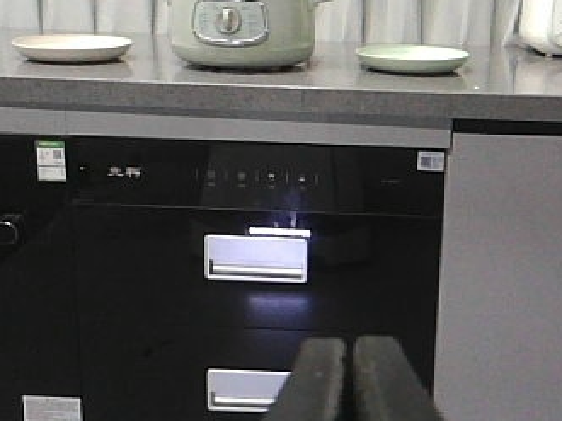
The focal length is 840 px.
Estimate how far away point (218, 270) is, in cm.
135.5
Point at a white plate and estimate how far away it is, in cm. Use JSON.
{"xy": [36, 46], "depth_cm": 141.6}
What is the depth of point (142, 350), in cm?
140.0
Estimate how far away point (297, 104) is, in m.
1.265
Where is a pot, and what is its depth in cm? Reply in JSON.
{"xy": [225, 28], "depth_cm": 132.0}
